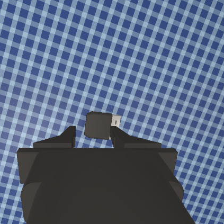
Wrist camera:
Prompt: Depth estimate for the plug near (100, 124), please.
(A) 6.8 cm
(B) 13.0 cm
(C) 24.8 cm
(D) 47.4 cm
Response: C

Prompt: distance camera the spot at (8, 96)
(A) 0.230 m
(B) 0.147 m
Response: A

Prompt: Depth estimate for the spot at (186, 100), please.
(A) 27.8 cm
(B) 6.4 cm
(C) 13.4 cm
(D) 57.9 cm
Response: A

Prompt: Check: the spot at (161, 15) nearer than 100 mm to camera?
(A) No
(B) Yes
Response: A

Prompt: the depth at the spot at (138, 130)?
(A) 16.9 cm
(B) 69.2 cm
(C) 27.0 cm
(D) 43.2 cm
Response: C

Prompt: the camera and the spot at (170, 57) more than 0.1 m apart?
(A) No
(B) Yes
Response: B

